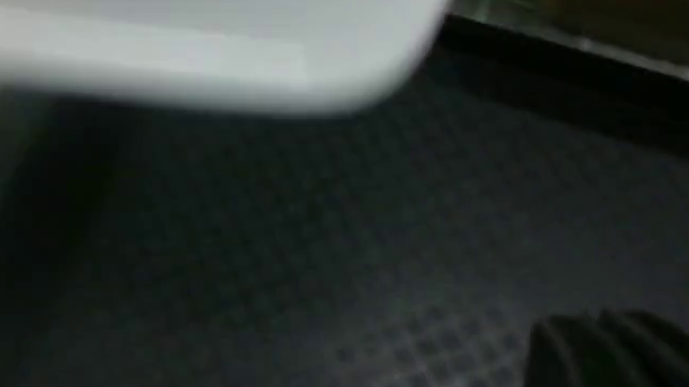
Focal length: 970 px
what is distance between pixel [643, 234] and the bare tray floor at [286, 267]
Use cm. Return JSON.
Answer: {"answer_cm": 14.9}
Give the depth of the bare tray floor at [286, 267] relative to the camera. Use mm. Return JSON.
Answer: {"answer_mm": 405}
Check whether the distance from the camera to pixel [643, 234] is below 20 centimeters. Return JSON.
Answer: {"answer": false}
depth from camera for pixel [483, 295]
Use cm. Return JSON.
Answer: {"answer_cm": 40.6}
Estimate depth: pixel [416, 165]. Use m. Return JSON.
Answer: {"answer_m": 0.427}
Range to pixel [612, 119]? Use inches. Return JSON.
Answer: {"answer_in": 17.4}
